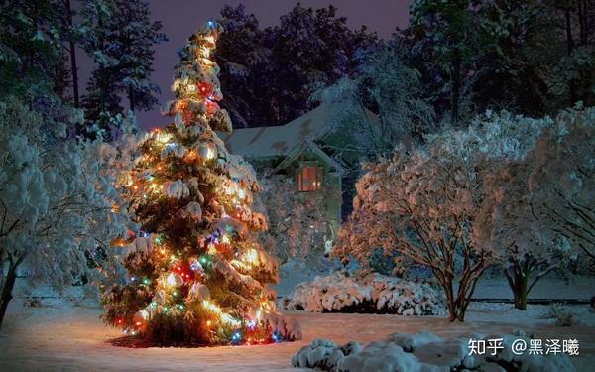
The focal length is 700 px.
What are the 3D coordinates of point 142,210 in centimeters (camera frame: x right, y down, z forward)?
(-346, 55, 1552)

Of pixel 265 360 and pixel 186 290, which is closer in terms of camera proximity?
pixel 265 360

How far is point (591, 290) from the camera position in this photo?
30.1 meters

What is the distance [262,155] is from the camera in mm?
41781

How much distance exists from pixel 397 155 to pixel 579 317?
23.0 feet

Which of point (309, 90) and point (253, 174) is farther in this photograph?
point (309, 90)

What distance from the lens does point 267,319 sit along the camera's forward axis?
15.0m

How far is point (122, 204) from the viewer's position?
47.0 ft

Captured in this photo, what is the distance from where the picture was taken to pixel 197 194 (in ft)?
49.7

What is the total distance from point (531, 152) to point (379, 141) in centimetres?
1947

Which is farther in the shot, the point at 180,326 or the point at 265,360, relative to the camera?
the point at 180,326

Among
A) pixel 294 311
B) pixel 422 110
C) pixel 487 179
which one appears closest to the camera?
pixel 487 179

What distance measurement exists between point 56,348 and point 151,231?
318cm

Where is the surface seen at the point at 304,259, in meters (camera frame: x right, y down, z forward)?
(0.36, 3.60, 34.09)

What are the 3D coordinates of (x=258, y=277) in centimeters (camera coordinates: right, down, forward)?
(-88, 204, 1556)

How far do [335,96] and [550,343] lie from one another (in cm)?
2361

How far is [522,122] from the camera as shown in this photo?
19.5m

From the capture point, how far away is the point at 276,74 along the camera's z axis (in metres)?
54.7

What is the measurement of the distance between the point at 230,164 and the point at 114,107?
32.1 meters

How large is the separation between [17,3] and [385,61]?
17.0 metres

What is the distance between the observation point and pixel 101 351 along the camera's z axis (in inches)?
522

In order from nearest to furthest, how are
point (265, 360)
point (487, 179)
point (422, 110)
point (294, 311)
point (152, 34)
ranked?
point (265, 360), point (487, 179), point (294, 311), point (422, 110), point (152, 34)

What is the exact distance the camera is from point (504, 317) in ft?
67.1
